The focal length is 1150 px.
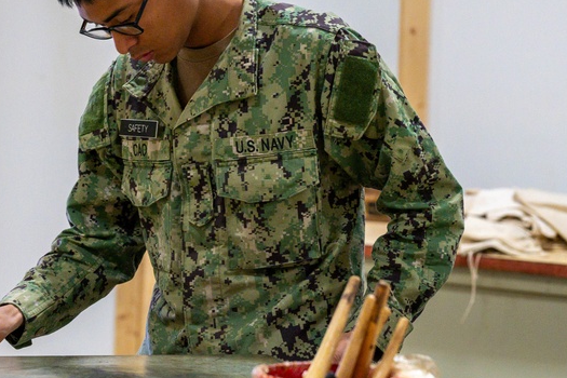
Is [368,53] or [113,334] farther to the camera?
[113,334]

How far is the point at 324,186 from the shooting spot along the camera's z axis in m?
1.93

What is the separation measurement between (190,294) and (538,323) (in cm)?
165

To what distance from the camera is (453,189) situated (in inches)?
74.2

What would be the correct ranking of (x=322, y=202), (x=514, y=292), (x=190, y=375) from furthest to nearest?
(x=514, y=292) → (x=322, y=202) → (x=190, y=375)

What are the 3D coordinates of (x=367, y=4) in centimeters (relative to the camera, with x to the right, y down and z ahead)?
(47, -103, 646)

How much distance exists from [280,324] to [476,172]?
2.55m

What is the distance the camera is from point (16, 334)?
6.20 feet

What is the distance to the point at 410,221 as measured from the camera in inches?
73.0

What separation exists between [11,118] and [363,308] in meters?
3.09

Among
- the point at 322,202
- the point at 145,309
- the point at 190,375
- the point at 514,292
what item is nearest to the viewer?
the point at 190,375

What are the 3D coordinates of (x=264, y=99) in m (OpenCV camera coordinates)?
(-0.03, -0.15, 1.92)

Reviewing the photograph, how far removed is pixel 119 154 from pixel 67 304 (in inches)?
10.9

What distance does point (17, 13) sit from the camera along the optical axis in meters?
4.10

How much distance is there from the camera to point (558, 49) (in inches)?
164

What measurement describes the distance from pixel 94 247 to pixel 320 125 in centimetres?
46

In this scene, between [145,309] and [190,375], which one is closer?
[190,375]

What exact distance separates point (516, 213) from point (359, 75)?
5.98 ft

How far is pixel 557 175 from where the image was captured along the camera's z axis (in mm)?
4335

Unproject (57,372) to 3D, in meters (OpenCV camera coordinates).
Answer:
(-0.32, 0.26, 1.62)

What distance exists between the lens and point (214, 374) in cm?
164

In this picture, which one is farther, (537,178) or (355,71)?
(537,178)

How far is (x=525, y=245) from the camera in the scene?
11.3 feet
